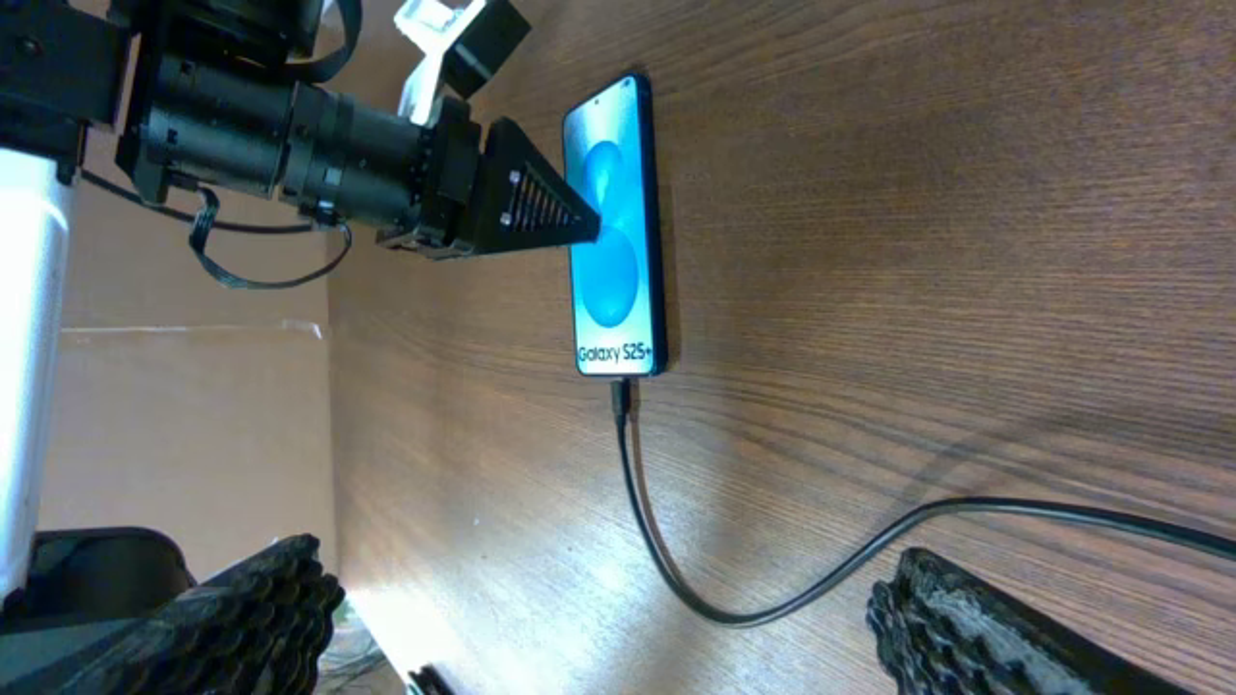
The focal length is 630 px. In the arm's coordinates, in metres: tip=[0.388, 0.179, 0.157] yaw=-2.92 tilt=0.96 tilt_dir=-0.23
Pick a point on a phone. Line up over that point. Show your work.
Phone: at (607, 124)
Where the gripper would land: (1026, 439)
Gap right in the image: about -0.205 m
Gap up in the image: about 0.141 m
Image right, in the arm's axes = (cos(yaw), sin(yaw)) = (cos(-2.92), sin(-2.92)) = (-0.976, -0.220)
Image up, in the arm's axes = (-sin(yaw), cos(yaw)) = (0.220, -0.976)
Move = gap right * image right + gap up * image up = -0.205 * (-0.976, -0.220) + 0.141 * (0.220, -0.976) = (0.231, -0.093) m
Target = tip + move = (0.388, 0.179) + (0.231, -0.093) = (0.619, 0.086) m
Distance to move = sqrt(0.231^2 + (-0.093)^2) = 0.249 m
Already lined up (within 0.02 m)? 0.249 >= 0.02, so no
